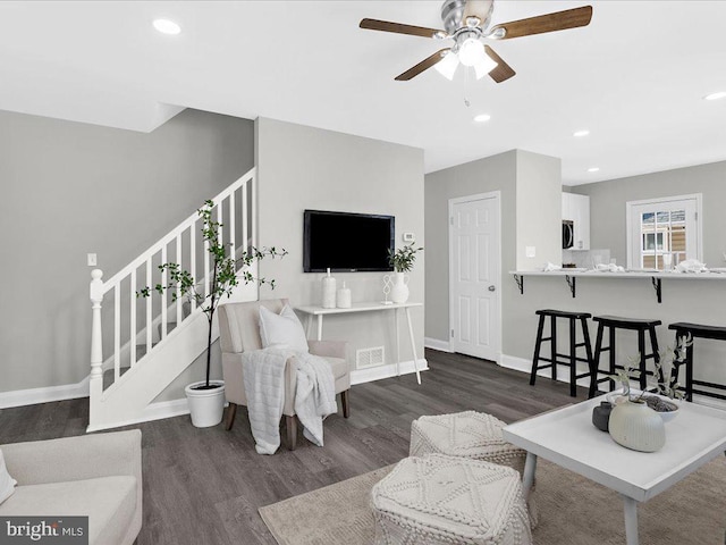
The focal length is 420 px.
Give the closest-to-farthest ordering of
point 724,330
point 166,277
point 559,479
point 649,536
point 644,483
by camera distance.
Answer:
point 644,483 → point 649,536 → point 559,479 → point 724,330 → point 166,277

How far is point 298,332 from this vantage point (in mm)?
3189

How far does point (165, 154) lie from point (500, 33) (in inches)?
136

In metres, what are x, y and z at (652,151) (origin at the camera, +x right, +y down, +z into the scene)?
(3.53, -1.47, 5.05)

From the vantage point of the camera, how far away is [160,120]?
3930 mm

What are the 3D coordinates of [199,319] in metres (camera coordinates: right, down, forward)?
(-1.36, 0.39, 3.45)

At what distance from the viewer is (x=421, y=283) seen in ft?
15.4

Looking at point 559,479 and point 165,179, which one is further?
point 165,179

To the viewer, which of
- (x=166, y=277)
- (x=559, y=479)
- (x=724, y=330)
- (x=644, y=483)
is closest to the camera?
(x=644, y=483)

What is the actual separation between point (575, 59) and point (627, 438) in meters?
2.33

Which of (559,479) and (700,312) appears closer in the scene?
(559,479)

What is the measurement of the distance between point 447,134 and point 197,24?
2650 mm

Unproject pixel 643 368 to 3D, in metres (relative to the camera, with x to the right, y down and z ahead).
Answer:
(2.32, 0.79, 3.44)

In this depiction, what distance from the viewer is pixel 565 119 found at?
3.88 m

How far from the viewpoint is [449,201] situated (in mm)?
5707

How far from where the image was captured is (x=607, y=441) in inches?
69.2

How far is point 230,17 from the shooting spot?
2258 mm

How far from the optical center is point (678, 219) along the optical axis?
19.6ft

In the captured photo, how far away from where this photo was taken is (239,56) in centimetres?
267

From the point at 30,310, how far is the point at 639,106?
18.3 ft

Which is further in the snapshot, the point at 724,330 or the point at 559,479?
the point at 724,330

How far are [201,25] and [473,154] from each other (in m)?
3.57

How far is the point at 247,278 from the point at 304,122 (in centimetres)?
157
